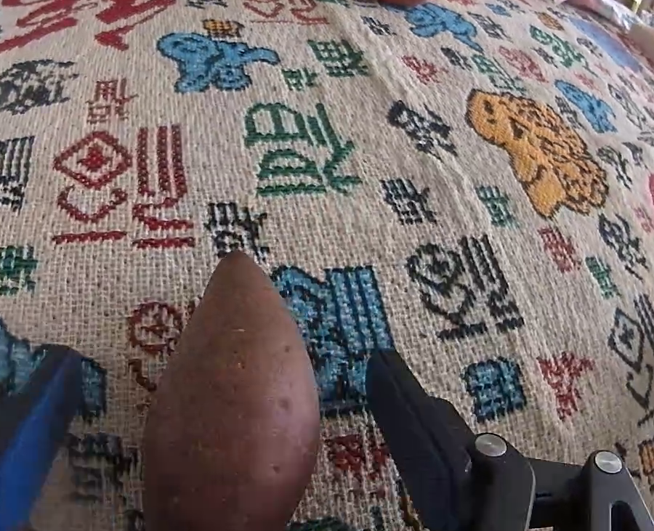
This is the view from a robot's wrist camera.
The camera's distance to point (3, 385) comes out to 99 mm.
Point (367, 274) and point (345, 342) are 26 mm apart.
Point (304, 265) has a depth from the camera of 145 mm.
